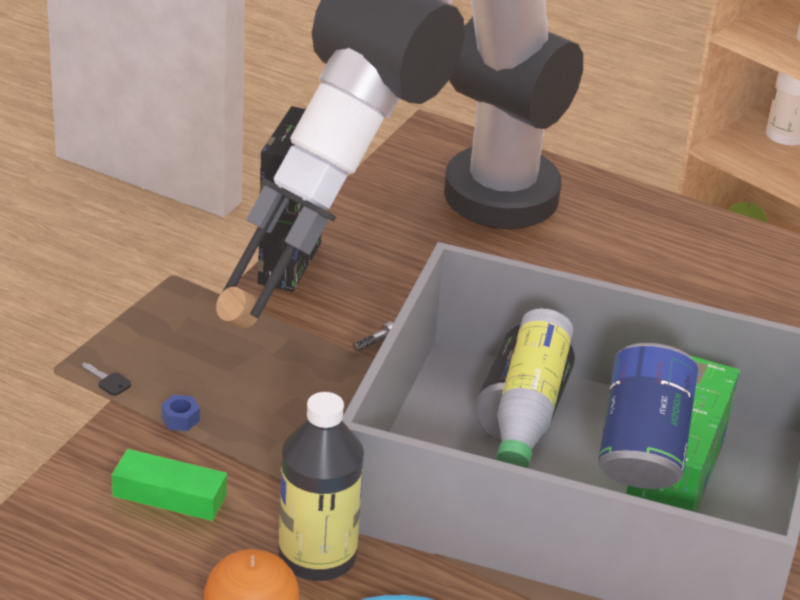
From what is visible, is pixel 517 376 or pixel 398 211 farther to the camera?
pixel 398 211

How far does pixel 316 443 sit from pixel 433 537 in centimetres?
16.7

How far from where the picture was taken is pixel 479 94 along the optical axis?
2008 millimetres

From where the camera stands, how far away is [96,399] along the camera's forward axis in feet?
10.262

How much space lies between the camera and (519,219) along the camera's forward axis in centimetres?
206.2

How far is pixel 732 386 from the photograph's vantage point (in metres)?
1.724

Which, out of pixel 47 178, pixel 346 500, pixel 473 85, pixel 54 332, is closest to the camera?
pixel 346 500

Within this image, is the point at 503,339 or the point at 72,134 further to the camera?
the point at 72,134

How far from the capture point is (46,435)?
3.047m

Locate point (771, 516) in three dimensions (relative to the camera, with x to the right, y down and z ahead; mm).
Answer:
(346, 201, 1719)

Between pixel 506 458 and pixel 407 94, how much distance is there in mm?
363

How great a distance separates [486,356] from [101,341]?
0.390 metres

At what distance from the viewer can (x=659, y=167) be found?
3.830 metres

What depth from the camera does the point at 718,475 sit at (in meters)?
1.760

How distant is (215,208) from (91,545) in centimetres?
197.9

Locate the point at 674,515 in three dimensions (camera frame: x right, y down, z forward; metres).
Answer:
(0.229, 0.180, 1.542)

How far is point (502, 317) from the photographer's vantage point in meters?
1.852

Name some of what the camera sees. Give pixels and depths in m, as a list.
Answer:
- key (109,381): 1.809 m
- nut (180,412): 1.784 m
